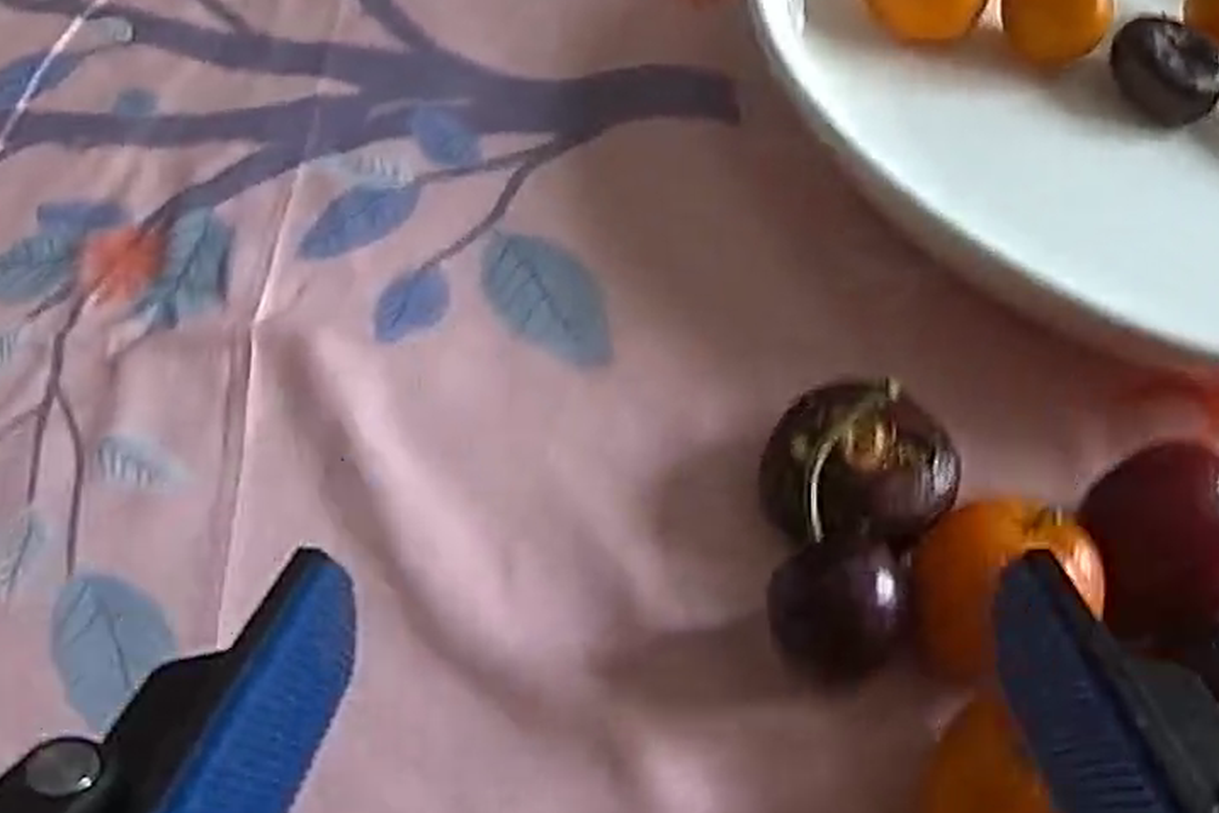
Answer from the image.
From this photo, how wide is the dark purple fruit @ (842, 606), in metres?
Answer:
0.025
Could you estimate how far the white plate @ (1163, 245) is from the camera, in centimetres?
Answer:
27.0
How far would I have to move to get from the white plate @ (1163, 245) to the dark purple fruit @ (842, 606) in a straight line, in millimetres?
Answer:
159
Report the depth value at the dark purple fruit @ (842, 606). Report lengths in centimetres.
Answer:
17.4
